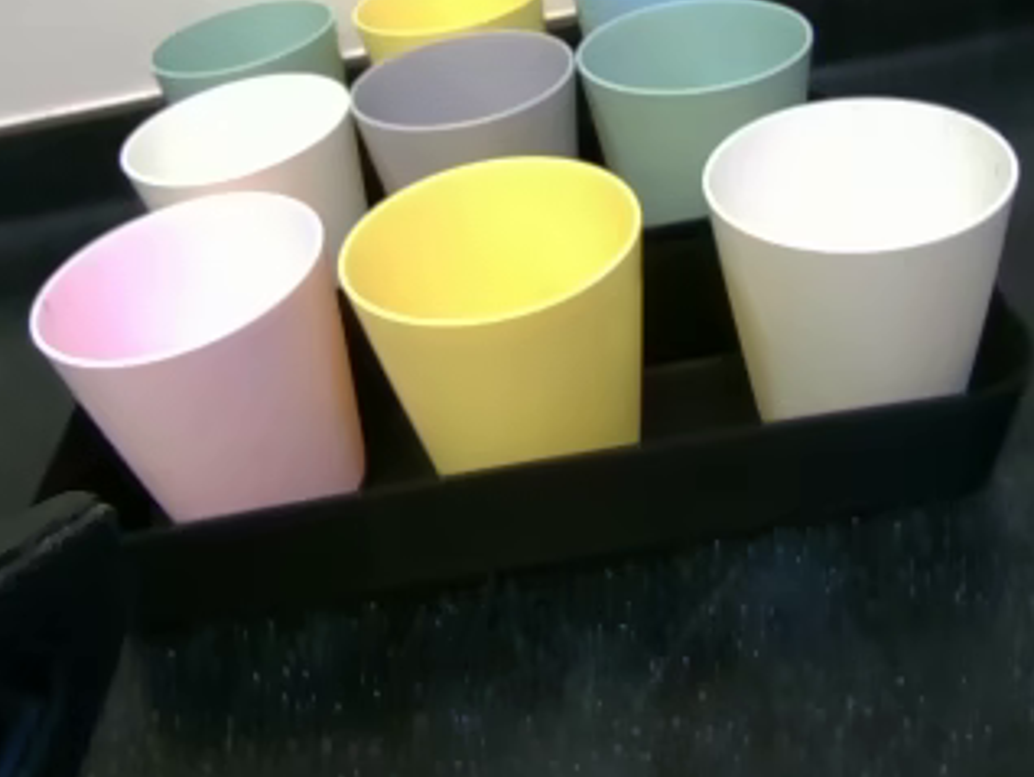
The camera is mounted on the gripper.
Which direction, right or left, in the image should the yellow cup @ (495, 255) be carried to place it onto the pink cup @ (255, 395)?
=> Left
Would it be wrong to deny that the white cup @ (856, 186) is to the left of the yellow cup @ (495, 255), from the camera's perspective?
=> No
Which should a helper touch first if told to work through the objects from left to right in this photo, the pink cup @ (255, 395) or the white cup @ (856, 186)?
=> The pink cup
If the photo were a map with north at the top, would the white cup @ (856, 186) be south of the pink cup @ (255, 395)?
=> No
